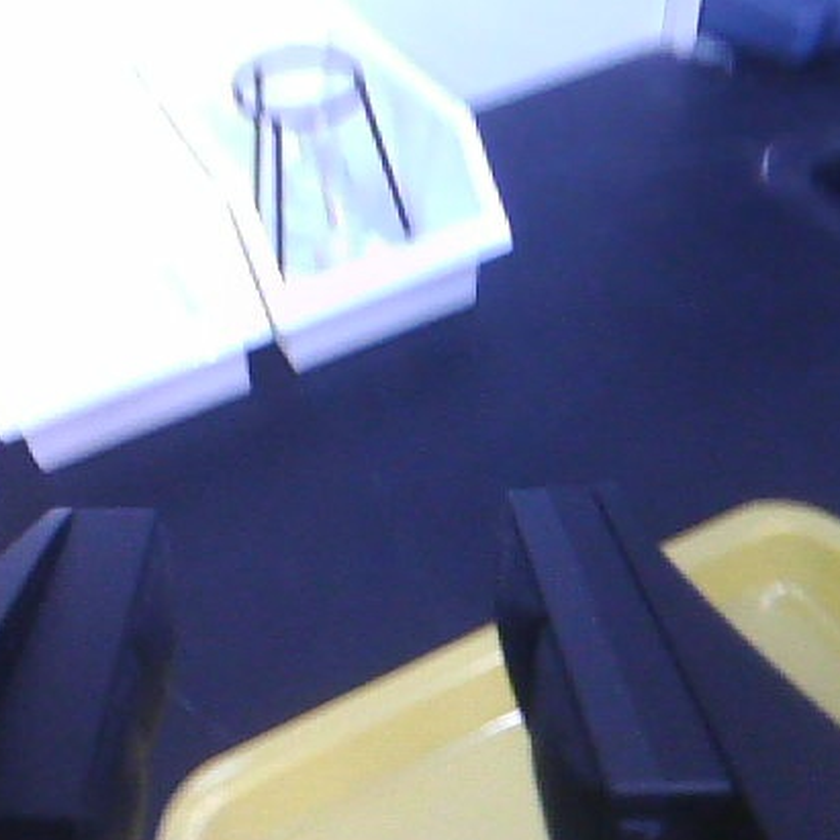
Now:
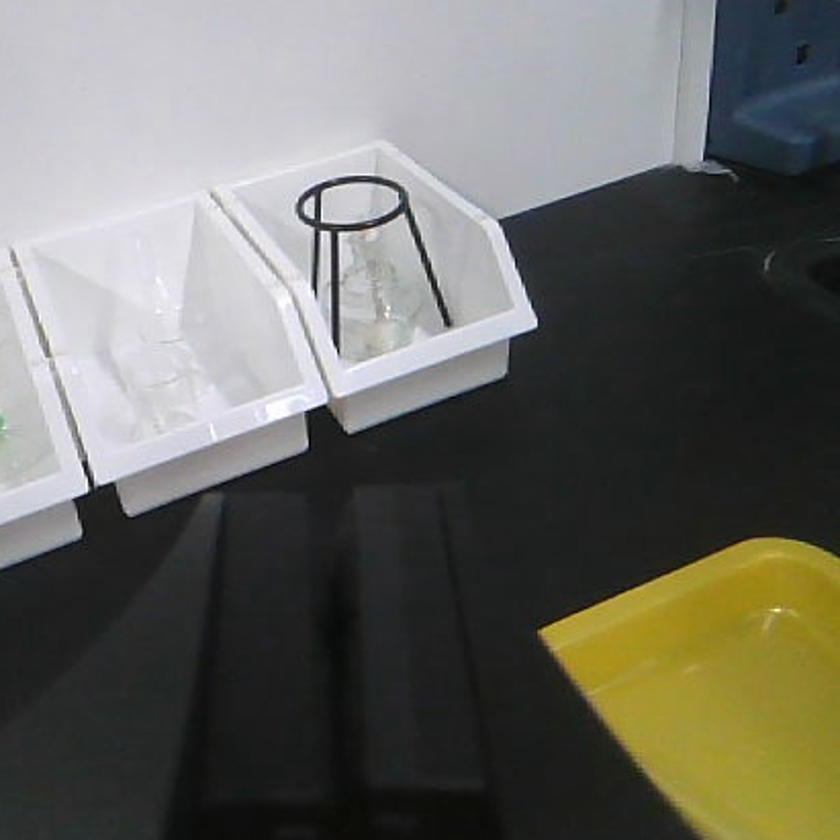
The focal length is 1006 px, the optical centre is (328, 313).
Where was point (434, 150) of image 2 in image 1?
[395, 25]
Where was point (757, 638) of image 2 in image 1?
[758, 623]
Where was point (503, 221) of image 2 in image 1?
[474, 106]
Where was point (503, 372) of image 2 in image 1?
[471, 300]
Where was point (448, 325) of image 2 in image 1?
[409, 238]
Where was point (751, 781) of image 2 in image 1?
hidden
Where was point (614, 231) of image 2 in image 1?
[595, 122]
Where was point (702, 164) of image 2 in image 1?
[693, 42]
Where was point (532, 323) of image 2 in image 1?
[504, 236]
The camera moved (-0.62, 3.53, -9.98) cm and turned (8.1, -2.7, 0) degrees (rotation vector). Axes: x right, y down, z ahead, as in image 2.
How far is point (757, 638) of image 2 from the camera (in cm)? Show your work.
Same point in image 1: (758, 623)
Lens distortion: small
With the camera's turn undone = (758, 623) rotated by (-8.1, 2.7, 0) degrees = (842, 796)
Shift in y = 796 - 638 = 158 px
Pixels from centre = 796 - 313 = 483 px
Depth = (focal length * move down - pixels from centre * move ahead) / shift = (1006 * 3.53 - 483 * (-9.98)) / 158 = (3551.18 - (-4820.34)) / 158 = 8371.52 / 158 = 53.0 cm
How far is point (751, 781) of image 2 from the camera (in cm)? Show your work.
Same point in image 1: hidden, so can't triangulate
Depth by eye ~ 46.6 cm
